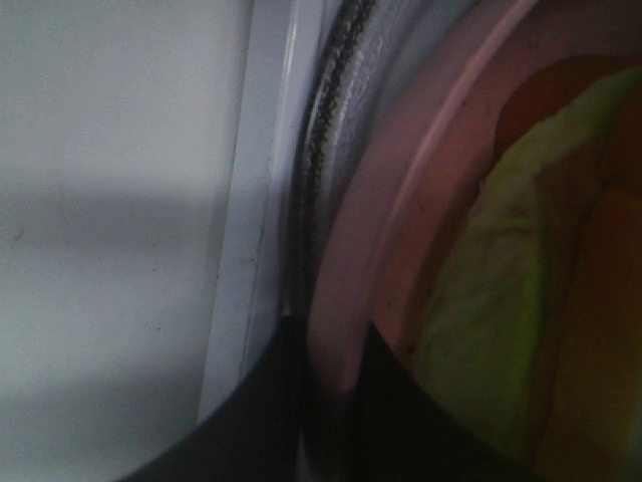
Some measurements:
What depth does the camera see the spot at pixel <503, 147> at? 4.8 inches
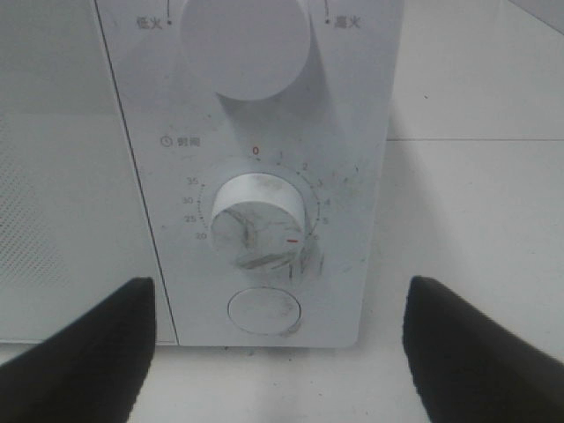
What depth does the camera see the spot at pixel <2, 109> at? 6.2 inches
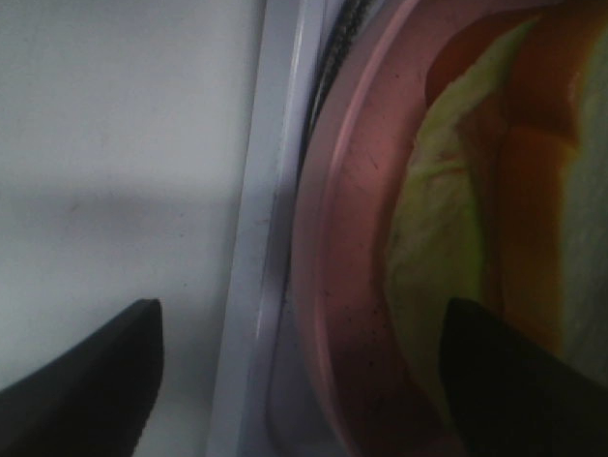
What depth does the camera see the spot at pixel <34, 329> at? 6.8 inches
